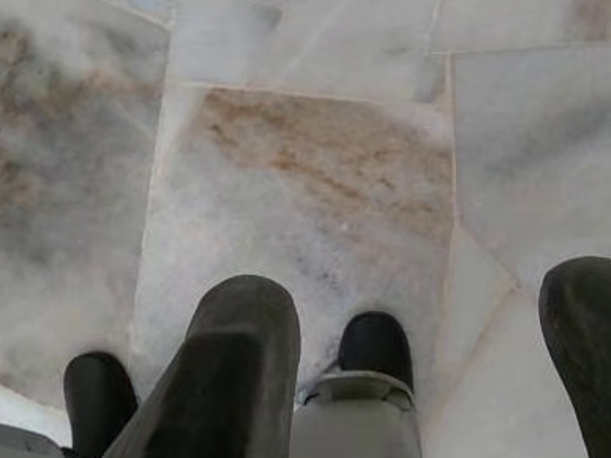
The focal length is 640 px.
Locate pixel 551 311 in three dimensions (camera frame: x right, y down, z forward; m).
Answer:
(0.038, 0.013, 0.095)

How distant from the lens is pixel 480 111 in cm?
63.5

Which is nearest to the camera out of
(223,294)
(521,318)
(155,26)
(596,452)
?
(596,452)

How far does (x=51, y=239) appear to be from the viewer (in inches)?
27.44

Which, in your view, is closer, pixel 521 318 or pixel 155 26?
pixel 521 318

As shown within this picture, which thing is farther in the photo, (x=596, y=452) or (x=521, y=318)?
(x=521, y=318)

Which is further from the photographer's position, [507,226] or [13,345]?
[13,345]

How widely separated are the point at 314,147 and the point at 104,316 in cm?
28.3

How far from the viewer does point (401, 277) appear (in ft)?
2.096

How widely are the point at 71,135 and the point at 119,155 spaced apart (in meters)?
0.056

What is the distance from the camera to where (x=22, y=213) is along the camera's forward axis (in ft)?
2.308

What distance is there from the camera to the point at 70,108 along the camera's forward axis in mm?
701

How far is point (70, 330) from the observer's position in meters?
0.690

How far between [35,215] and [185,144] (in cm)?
17.9

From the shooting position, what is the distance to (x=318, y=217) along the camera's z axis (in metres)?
0.655

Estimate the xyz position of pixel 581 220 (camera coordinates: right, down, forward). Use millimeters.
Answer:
(275, -8, 615)

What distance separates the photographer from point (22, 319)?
699mm

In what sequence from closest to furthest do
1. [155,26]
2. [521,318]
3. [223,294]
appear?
[223,294], [521,318], [155,26]

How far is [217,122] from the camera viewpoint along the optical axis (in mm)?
676

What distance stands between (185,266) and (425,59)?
0.324 meters

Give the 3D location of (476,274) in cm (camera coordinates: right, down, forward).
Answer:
(17.1, 4.6, 62.7)

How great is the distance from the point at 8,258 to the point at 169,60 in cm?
27.1

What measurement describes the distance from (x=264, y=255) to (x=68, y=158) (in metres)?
0.233
